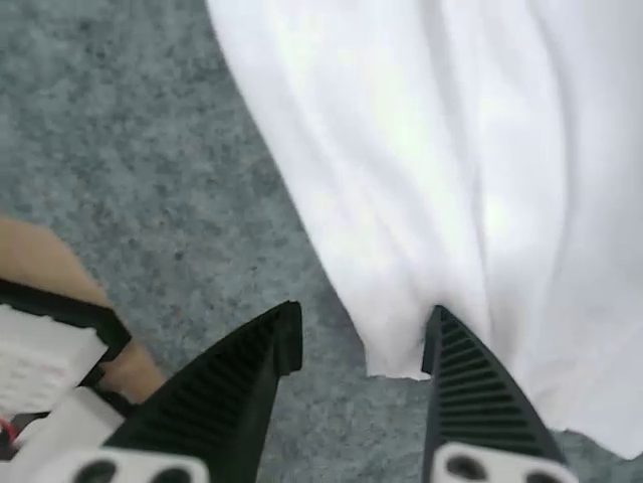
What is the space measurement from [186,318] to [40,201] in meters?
0.06

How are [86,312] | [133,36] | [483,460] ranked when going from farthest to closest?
[86,312] > [133,36] > [483,460]

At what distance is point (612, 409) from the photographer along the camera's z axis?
0.14 meters

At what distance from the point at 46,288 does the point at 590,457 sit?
0.639 feet

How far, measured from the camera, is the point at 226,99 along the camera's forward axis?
110mm

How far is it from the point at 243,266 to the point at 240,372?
1.57 inches

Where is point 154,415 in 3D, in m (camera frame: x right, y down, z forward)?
(-0.031, 0.033, 0.086)

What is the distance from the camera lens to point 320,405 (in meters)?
0.16

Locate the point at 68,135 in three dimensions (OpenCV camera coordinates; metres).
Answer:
(-0.066, -0.027, 0.121)

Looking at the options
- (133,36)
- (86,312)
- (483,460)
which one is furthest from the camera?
(86,312)

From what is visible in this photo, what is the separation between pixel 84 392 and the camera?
16.8cm

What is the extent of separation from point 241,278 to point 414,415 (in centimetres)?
7.8

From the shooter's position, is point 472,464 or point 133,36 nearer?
point 472,464

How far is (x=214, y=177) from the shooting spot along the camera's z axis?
12.1cm

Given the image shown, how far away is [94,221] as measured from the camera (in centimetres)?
13.5

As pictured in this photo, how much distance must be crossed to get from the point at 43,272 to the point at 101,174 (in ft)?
0.15

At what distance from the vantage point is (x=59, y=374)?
6.14 inches

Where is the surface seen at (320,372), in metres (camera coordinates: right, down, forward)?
(0.001, 0.046, 0.154)

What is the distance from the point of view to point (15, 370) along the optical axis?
158 millimetres

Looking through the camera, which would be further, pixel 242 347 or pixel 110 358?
pixel 110 358

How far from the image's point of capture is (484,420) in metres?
0.09

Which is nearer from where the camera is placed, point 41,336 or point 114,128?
point 114,128

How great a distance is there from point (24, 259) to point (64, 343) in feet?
0.10
